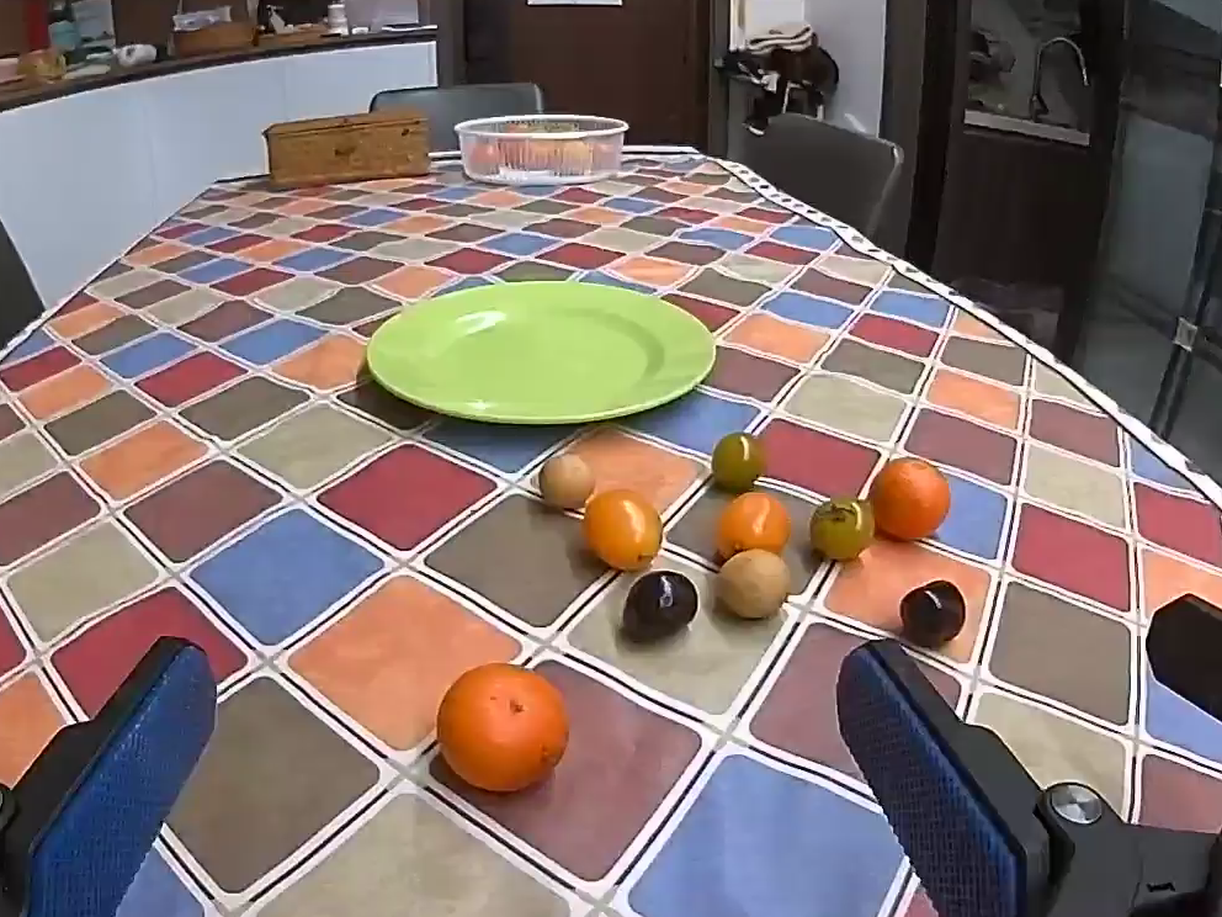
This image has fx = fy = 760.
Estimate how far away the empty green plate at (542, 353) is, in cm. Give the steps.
Physical span ≈ 22.1 cm
Opposite edges: (365, 357), (715, 348)
Span in pixels = sqrt((715 - 365)^2 + (357 - 348)^2) = 350 px
Distance from the camera = focal length * physical span / span in pixels = 760 * 22.1 / 350 = 48.0 cm
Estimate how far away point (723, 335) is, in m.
0.536
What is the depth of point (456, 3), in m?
2.213
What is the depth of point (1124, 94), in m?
1.058
